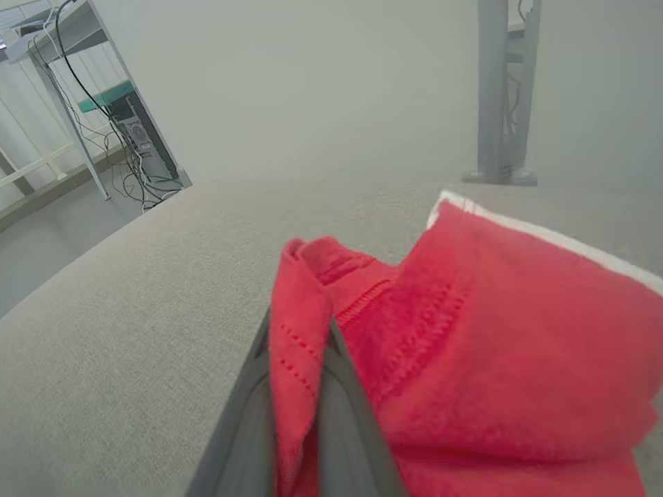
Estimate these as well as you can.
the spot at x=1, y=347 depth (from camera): 35.1 centimetres.
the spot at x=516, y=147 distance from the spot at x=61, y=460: 70.0 centimetres.
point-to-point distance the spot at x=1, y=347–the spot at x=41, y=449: 21.5 centimetres.
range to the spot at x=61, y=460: 21.1 centimetres.
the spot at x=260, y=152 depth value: 89.6 centimetres.
